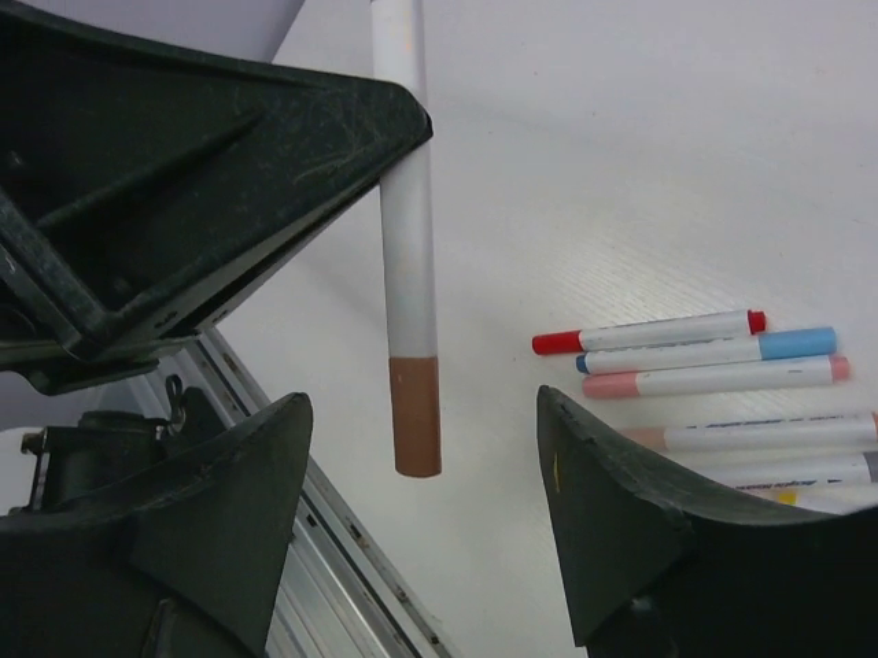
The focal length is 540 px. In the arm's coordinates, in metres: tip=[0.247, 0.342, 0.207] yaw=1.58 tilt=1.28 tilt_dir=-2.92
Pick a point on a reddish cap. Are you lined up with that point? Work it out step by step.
Reddish cap: at (550, 343)
Where the gripper would land if lowered vertically: (422, 402)
Error right in the picture: about -0.034 m, ignoring height (the point only appears right of the landing spot because of the viewpoint)
Error up in the picture: about 0.070 m
Picture right, in the arm's axes = (cos(yaw), sin(yaw)) = (cos(1.58), sin(1.58)) = (-0.009, 1.000)
Picture up, in the arm's axes = (-sin(yaw), cos(yaw)) = (-1.000, -0.009)
Move = error right * picture right + error up * picture up = -0.034 * (-0.009, 1.000) + 0.070 * (-1.000, -0.009) = (-0.070, -0.035) m
Goal = tip + move = (0.247, 0.342) + (-0.070, -0.035) = (0.177, 0.307) m
Distance to move = sqrt((-0.070)^2 + (-0.035)^2) = 0.078 m
Lined up (within 0.02 m)? 0.078 >= 0.02, so no
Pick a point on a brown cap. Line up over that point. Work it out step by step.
Brown cap: at (413, 376)
Where the gripper would land if lowered vertically: (422, 402)
Error right in the picture: about 0.009 m
Error up in the picture: about 0.003 m
Picture right, in the arm's axes = (cos(yaw), sin(yaw)) = (cos(1.58), sin(1.58)) = (-0.009, 1.000)
Picture up, in the arm's axes = (-sin(yaw), cos(yaw)) = (-1.000, -0.009)
Move = error right * picture right + error up * picture up = 0.009 * (-0.009, 1.000) + 0.003 * (-1.000, -0.009) = (-0.003, 0.009) m
Goal = tip + move = (0.247, 0.342) + (-0.003, 0.009) = (0.244, 0.351) m
Distance to move = sqrt((-0.003)^2 + 0.009^2) = 0.009 m
Lined up before moving (within 0.02 m)? 0.009 < 0.02, so yes
